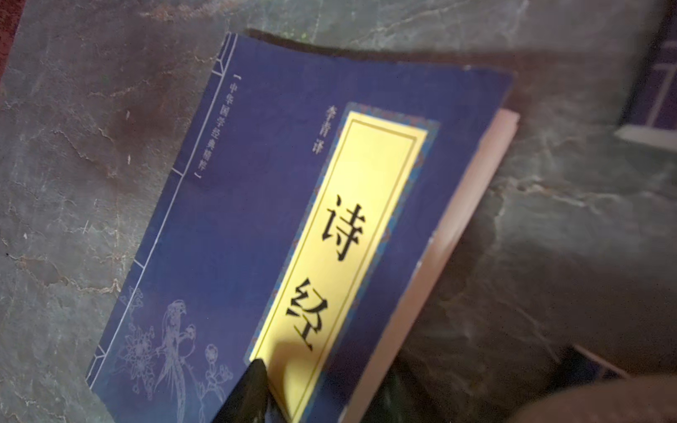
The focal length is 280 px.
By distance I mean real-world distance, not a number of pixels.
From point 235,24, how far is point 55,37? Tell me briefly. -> The distance is about 218 mm.
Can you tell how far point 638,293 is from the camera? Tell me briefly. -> Its depth is about 80 mm.
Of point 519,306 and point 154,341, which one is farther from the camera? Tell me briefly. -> Point 154,341, I'd say.
